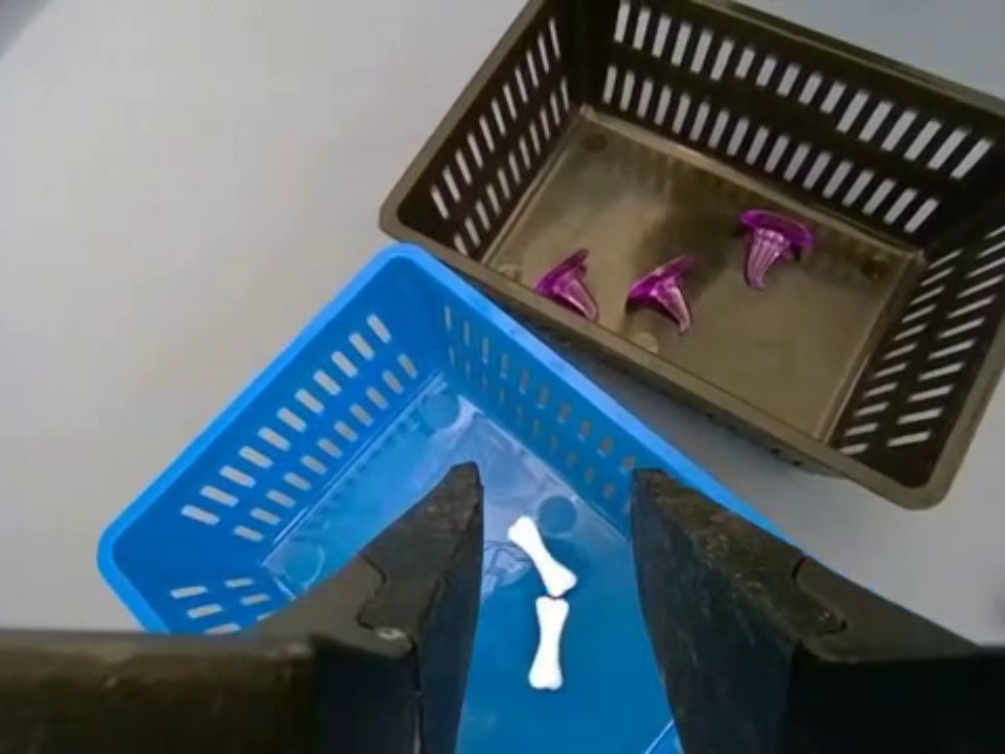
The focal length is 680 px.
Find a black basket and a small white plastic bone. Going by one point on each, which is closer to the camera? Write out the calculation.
Black basket: pixel (656, 116), depth ≈ 23.3 cm
Small white plastic bone: pixel (524, 535), depth ≈ 20.6 cm
Compare the depths: 20.6 < 23.3
Closer: small white plastic bone
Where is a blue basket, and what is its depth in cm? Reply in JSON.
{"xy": [413, 386], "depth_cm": 21.8}
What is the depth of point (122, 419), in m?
0.237
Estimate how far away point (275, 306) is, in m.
0.243
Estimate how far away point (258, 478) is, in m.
0.192
